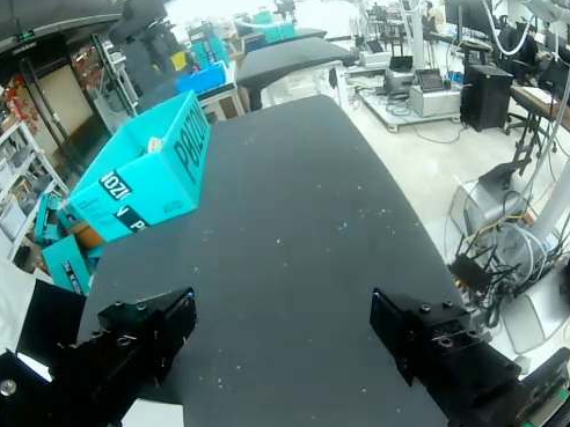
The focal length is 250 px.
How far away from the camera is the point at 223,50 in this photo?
5.343ft

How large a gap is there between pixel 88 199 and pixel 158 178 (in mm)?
188

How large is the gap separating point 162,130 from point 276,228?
0.597m

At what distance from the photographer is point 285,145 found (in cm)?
57.1

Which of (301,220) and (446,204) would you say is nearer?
(301,220)

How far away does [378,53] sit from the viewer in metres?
2.527

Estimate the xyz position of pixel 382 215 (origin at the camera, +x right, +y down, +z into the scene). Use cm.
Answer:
(15.5, 0.4, 36.5)

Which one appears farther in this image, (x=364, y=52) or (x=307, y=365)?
(x=364, y=52)

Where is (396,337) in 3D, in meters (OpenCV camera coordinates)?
(0.045, 0.050, 0.082)

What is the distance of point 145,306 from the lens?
82mm

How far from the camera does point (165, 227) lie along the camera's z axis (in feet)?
1.569

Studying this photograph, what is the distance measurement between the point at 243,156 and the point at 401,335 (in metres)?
0.556

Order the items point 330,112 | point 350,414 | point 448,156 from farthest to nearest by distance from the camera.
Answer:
point 448,156
point 330,112
point 350,414

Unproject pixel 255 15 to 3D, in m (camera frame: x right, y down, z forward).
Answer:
(-0.641, -4.259, 3.947)

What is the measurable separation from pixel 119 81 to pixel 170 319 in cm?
430.3

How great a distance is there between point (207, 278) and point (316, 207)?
214mm

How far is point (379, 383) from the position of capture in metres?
0.209

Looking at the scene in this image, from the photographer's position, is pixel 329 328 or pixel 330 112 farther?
pixel 330 112

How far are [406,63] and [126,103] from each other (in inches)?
155.13

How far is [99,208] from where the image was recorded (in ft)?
1.390

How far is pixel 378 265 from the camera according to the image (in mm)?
312

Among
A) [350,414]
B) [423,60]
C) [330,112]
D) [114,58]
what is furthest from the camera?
[114,58]

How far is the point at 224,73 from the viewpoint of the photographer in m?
1.298
